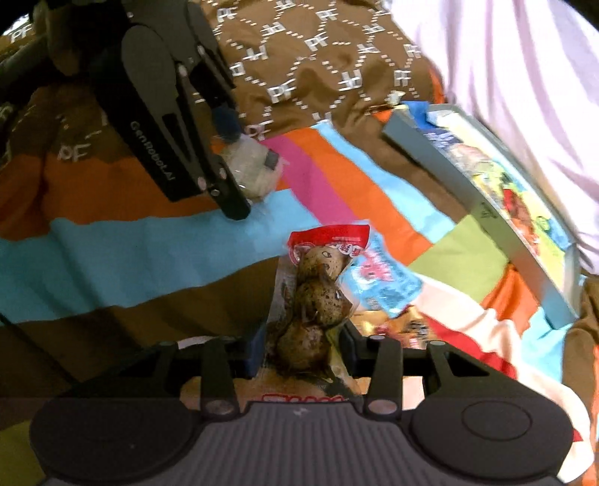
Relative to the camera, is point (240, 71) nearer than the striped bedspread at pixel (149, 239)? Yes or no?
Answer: no
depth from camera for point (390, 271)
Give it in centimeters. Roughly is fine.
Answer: 23 centimeters
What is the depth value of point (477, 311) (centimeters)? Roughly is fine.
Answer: 23 centimeters
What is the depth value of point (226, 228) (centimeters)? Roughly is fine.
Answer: 21 centimeters
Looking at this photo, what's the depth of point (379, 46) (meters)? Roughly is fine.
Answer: 0.31 meters
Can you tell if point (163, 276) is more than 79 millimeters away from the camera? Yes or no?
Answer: yes
